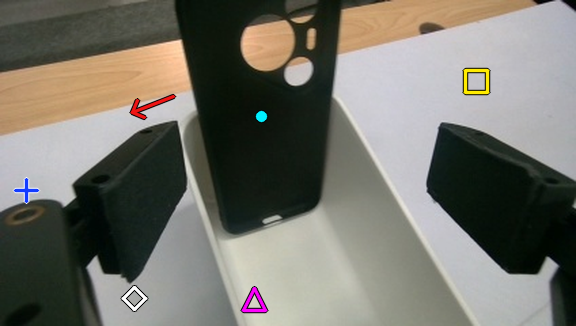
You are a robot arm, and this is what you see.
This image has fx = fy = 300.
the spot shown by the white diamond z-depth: 193 millimeters
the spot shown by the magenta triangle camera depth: 202 millimeters
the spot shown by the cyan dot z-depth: 169 millimeters
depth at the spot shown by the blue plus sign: 218 millimeters
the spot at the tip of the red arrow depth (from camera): 265 millimeters
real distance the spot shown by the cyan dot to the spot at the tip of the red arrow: 159 millimeters
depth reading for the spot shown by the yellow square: 356 millimeters
